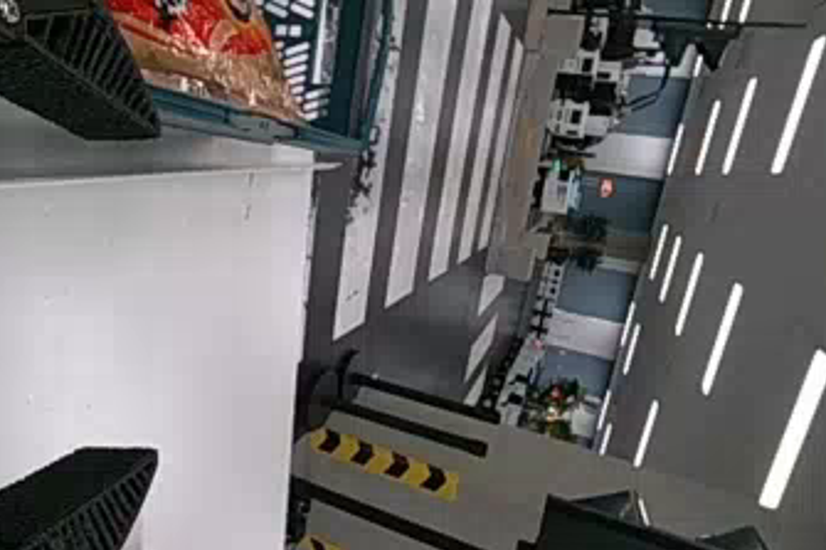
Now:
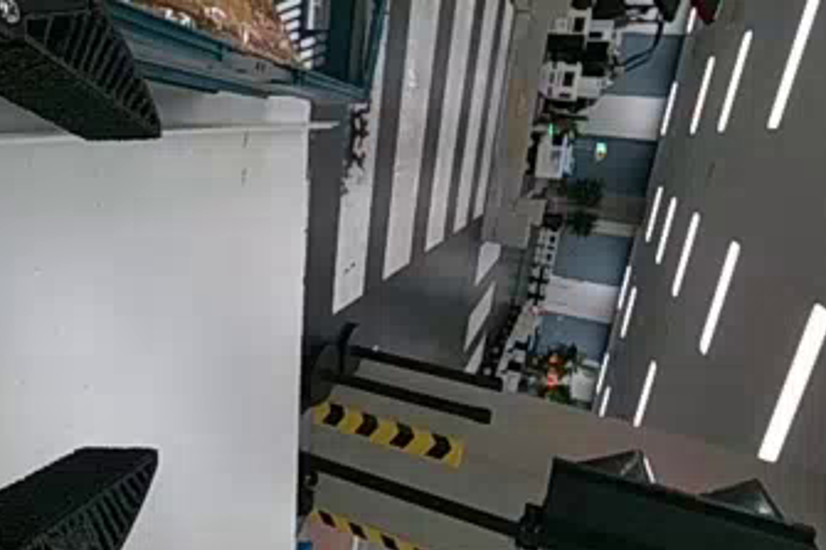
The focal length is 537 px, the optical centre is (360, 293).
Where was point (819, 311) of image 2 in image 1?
[821, 357]
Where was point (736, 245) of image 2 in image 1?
[738, 287]
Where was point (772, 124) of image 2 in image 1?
[776, 169]
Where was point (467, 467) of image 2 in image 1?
[461, 500]
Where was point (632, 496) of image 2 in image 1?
[627, 539]
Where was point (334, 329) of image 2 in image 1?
[333, 355]
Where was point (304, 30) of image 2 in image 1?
[309, 84]
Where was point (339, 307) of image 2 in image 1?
[339, 333]
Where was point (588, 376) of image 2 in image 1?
[589, 412]
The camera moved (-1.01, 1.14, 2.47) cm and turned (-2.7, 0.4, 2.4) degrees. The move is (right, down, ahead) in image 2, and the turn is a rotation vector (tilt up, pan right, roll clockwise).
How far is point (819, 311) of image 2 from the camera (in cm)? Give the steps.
Same point in image 1: (821, 357)
Lens distortion: small
Corrected for the turn = (821, 357) rotated by (2.7, -0.4, -2.4) degrees = (815, 312)
Disparity in x = 815 - 819 = -4 px, too small to triangulate
Depth by eye: about 344.0 cm
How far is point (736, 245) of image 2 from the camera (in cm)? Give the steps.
Same point in image 1: (738, 287)
Lens distortion: small
Corrected for the turn = (738, 287) rotated by (2.7, -0.4, -2.4) degrees = (732, 246)
Disparity in x = 732 - 736 = -4 px, too small to triangulate
Depth by eye: about 548.6 cm
